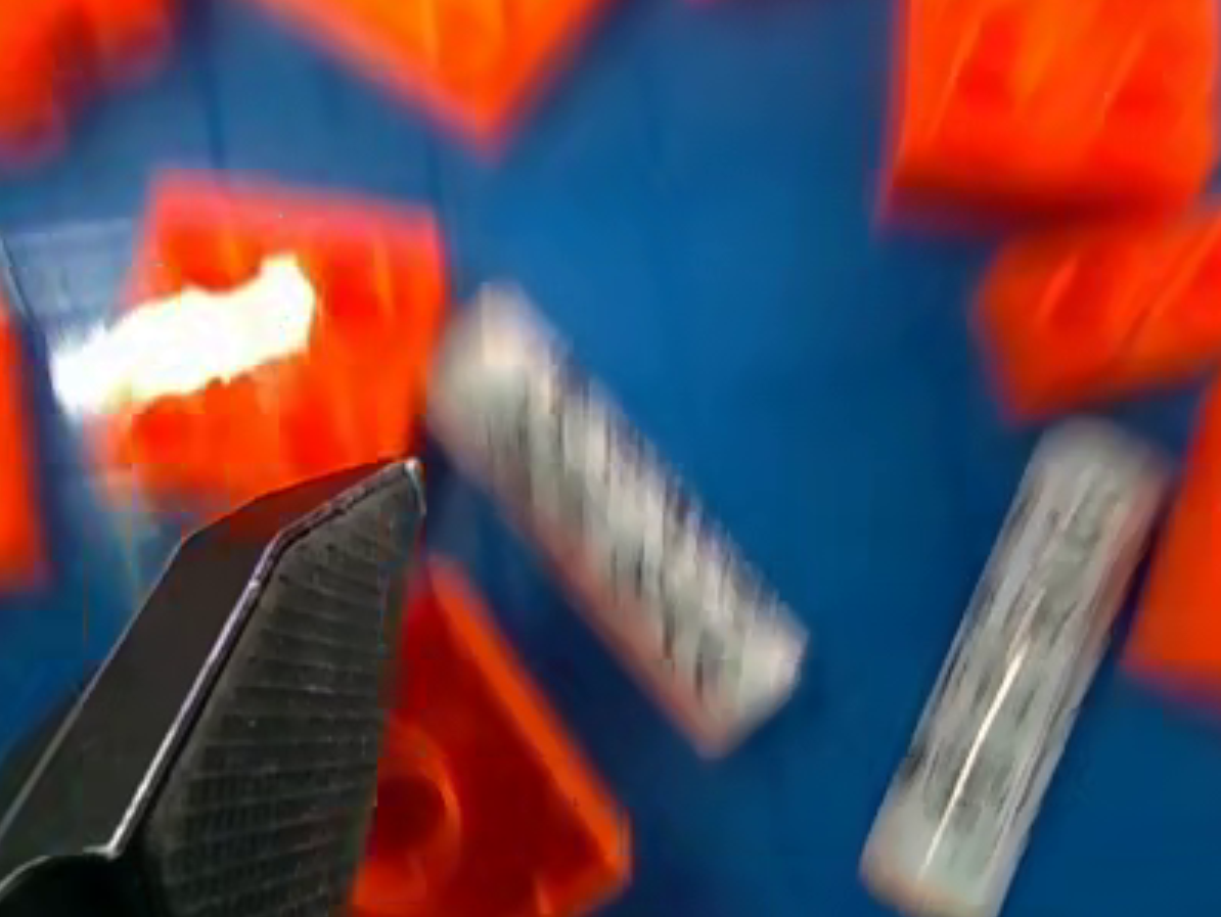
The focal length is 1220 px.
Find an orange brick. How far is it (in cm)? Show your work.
Location: (1090, 314)
Edge pixels: (1122, 221), (1166, 380)
Apparent size = √((1166 - 1122)² + (380 - 221)²) = 165 px
Physical size ≈ 1.8 cm
Distance = focal length · physical size / apparent size = 1220 · 1.8 / 165 = 13.3 cm
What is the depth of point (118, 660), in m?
0.068
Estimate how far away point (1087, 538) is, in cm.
12.7
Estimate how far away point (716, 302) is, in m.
0.135
